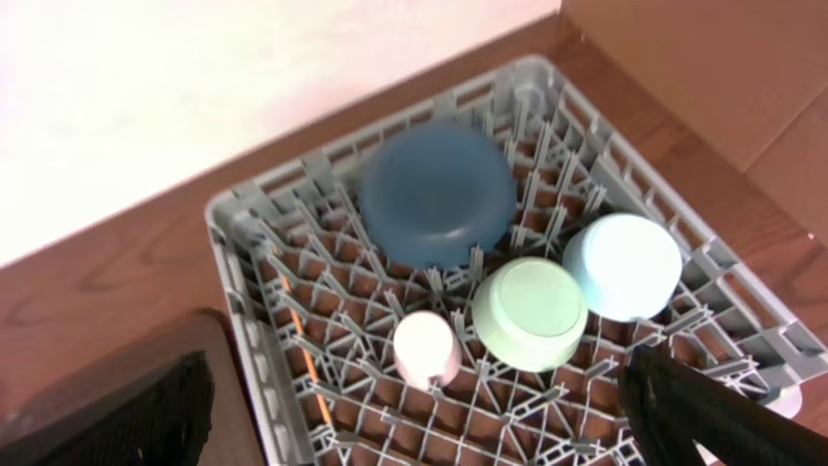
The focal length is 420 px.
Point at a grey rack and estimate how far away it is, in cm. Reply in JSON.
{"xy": [510, 416], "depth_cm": 44.7}
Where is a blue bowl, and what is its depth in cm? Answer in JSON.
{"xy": [437, 196], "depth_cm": 48.5}
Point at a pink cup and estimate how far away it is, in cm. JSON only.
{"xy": [427, 347], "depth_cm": 40.2}
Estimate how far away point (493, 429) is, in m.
0.455
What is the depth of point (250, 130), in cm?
65.6
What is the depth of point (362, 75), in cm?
67.1
